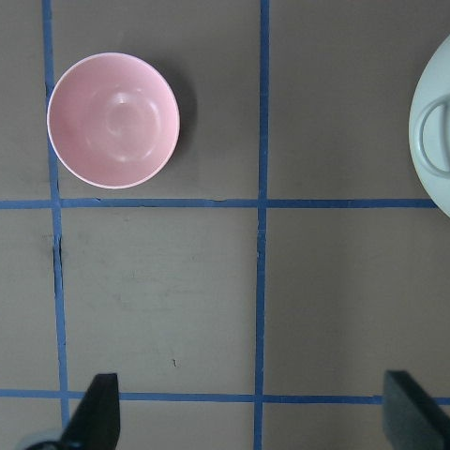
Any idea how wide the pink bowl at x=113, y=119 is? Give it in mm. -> Something like 134 mm.
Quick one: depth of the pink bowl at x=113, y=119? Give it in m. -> 0.481 m from the camera.
